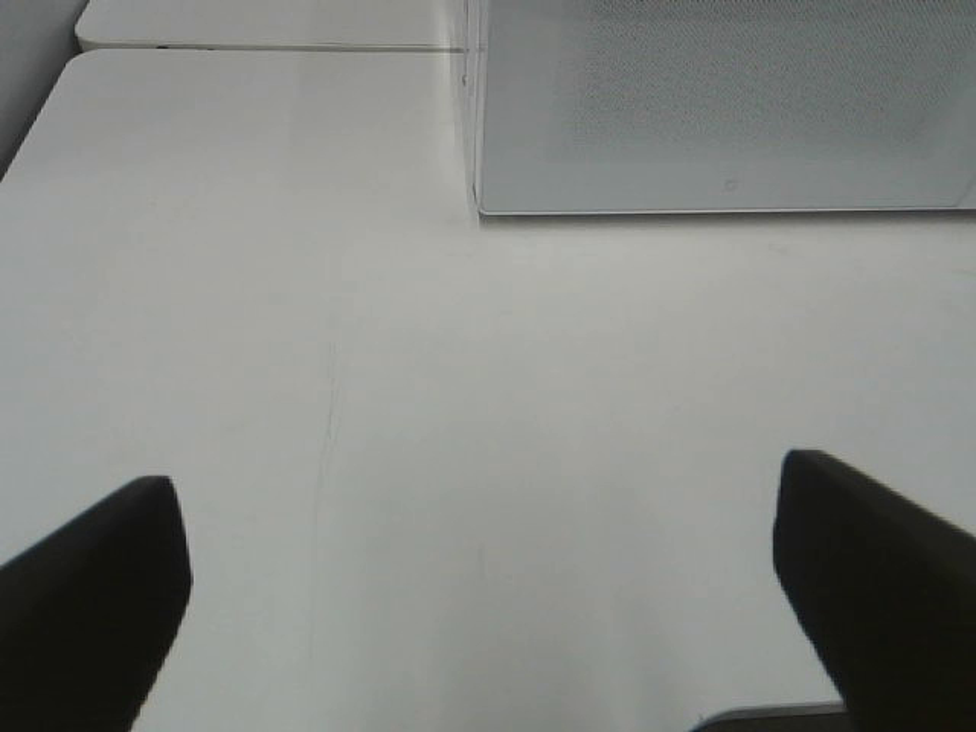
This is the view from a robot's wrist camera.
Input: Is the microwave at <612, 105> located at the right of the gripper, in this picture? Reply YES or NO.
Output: YES
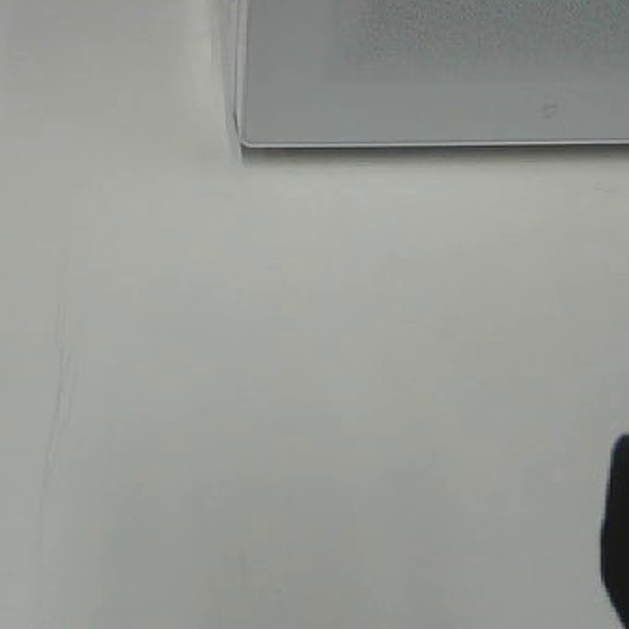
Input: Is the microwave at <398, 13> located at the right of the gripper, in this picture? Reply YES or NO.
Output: YES
